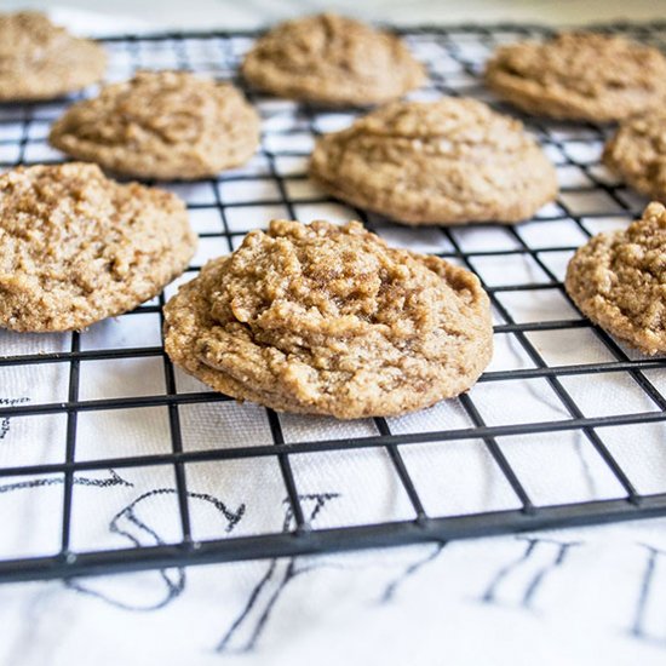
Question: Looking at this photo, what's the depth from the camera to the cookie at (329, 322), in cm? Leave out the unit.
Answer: 27.0

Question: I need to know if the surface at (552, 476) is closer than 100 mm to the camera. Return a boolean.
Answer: False

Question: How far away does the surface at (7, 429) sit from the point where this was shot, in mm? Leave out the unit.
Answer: 268

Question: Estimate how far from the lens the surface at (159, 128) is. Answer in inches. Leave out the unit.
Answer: 14.0

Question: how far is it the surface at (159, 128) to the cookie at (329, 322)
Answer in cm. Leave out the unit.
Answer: 11.1

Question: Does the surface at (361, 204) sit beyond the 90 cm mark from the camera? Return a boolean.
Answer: False

